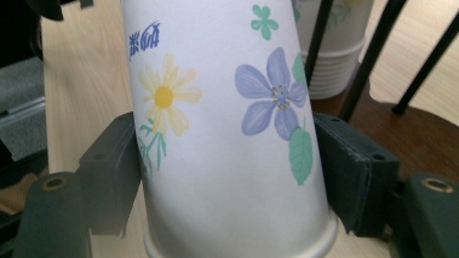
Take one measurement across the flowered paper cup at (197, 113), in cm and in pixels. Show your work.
Physical size ≈ 4.3 cm
Edge pixels: (136, 120), (309, 103)
Size in the image = √((309 - 136)² + (120 - 103)²) = 174 px
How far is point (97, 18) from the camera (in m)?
0.372
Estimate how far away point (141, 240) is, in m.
0.172
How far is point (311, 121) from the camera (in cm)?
6.4
